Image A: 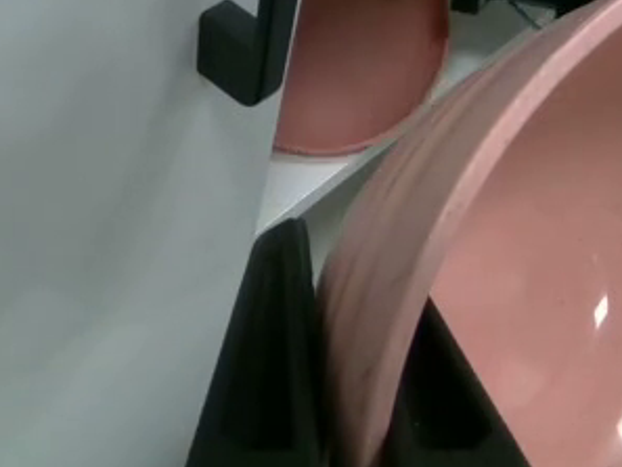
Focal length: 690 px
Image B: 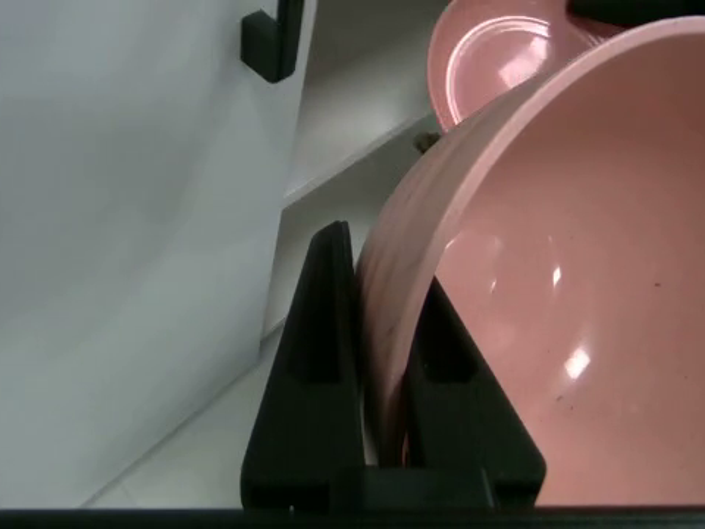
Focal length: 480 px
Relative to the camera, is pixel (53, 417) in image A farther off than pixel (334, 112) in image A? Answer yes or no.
no
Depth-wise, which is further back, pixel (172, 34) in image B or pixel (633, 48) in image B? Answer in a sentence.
Pixel (172, 34) in image B is the more distant one.
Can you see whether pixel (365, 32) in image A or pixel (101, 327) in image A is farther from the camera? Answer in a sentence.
I think pixel (365, 32) in image A.
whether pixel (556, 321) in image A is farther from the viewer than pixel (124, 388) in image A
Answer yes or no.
no
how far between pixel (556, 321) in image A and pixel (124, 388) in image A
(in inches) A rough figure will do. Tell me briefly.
8 in
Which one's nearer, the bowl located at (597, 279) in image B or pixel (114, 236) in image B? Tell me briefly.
The bowl located at (597, 279) in image B, I think.
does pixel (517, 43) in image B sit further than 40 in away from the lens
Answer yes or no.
no
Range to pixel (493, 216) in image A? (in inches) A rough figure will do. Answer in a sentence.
The camera is 6 in from pixel (493, 216) in image A.
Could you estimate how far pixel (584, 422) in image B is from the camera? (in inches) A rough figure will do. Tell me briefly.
6 in.
